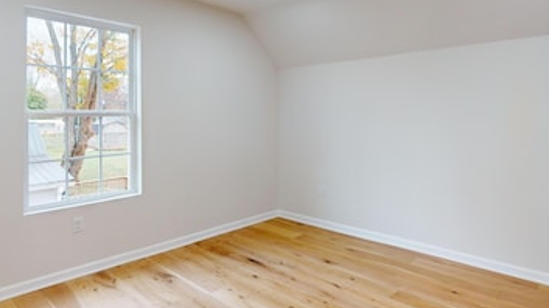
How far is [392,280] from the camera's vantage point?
9.50 feet

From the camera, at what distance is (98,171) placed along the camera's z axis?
3229 millimetres

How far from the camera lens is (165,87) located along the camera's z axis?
3.53 meters

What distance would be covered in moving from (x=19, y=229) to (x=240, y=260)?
65.4 inches

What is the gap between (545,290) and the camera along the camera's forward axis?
2.69 m

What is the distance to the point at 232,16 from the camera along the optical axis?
4.04 metres

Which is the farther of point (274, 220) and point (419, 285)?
point (274, 220)

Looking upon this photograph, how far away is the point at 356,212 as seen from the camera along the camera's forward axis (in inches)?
158

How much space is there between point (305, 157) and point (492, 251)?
6.97ft

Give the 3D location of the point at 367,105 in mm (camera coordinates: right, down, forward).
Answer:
(973, -512, 3869)

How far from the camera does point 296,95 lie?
4.50m

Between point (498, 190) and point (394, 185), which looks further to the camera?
point (394, 185)

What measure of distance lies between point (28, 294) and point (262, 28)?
10.5 ft

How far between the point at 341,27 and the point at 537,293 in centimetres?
270

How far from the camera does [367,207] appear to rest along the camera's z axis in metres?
3.92

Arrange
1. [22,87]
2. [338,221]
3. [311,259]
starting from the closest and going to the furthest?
[22,87], [311,259], [338,221]

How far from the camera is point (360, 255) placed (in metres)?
3.42

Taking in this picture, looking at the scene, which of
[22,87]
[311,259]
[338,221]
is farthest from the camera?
[338,221]

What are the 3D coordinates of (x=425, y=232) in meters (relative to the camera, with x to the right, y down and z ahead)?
(1.41, 0.73, 3.48)

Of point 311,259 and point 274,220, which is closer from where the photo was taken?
point 311,259

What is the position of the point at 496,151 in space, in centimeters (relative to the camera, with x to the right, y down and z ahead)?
(183, -2, 305)

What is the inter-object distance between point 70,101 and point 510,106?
3.50m

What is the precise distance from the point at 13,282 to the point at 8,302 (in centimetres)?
14
